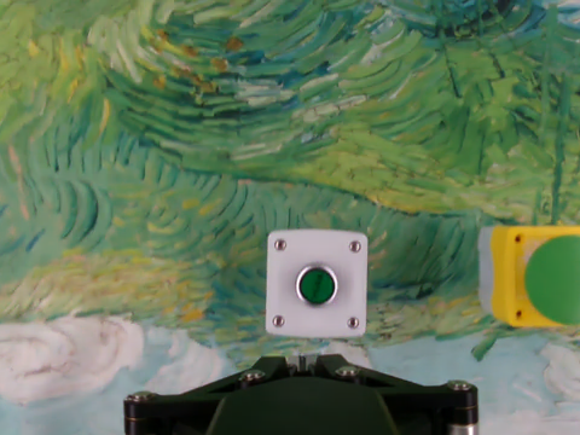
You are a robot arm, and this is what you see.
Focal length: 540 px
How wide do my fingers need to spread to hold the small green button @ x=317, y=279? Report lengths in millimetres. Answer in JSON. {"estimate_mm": 25}
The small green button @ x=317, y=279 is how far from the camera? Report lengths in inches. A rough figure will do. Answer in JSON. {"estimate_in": 15}
